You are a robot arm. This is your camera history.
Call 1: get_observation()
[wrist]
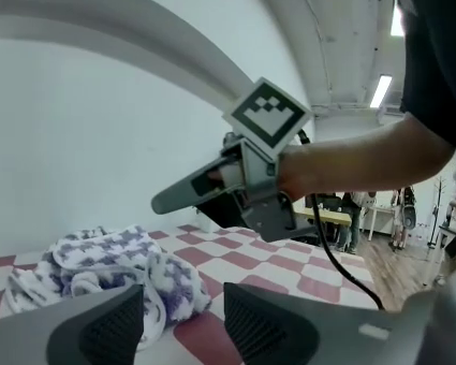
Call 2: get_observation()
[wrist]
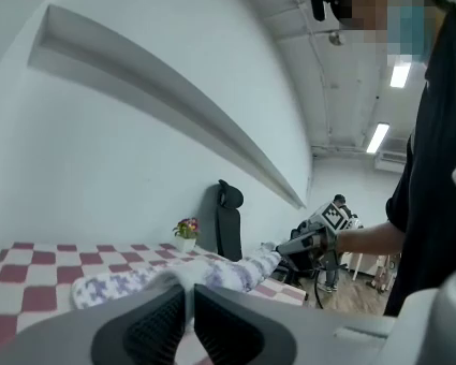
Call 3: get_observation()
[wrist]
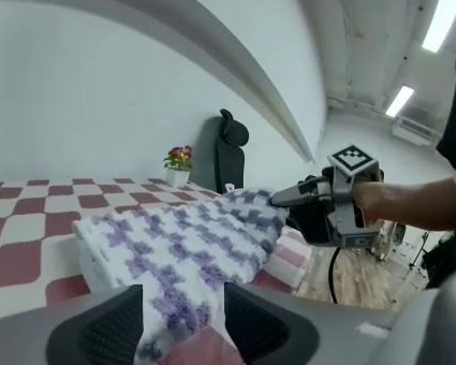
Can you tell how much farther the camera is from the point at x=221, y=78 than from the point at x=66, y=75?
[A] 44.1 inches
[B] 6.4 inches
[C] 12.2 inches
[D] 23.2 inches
D
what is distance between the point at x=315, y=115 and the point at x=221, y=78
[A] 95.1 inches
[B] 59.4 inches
A
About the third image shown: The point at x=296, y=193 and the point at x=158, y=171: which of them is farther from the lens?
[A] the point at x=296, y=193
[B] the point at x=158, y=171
B
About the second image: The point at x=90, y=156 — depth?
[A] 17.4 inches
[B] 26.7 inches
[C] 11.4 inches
A
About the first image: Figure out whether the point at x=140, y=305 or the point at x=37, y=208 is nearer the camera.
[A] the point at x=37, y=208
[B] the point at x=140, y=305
B
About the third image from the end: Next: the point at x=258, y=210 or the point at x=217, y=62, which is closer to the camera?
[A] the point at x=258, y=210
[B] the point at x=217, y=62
A
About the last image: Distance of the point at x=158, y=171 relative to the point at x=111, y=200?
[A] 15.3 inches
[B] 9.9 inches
A
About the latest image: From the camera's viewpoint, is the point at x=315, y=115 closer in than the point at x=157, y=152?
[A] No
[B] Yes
A
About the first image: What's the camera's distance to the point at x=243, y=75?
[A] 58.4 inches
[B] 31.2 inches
B
